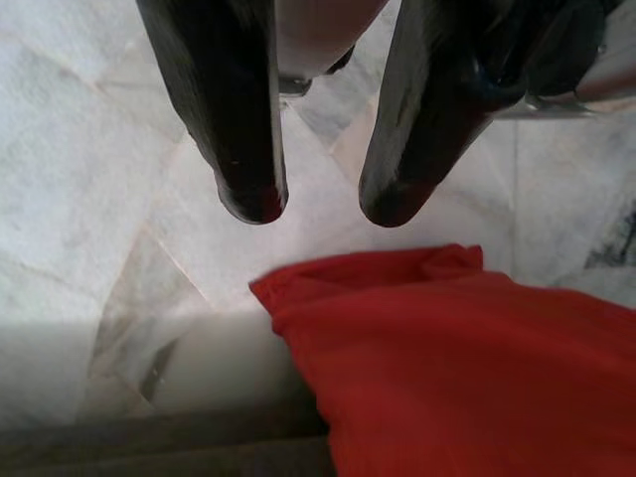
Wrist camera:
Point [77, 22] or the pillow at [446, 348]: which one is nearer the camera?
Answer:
The nearer one is the pillow at [446, 348].
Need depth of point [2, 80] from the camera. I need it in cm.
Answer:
It's roughly 53.6 centimetres from the lens.
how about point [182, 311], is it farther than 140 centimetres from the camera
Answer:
no
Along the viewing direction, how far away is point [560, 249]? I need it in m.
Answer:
About 0.734 metres.
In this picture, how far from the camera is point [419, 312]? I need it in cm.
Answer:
Maybe 30.6 centimetres.
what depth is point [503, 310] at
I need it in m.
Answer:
Looks like 0.270 metres.
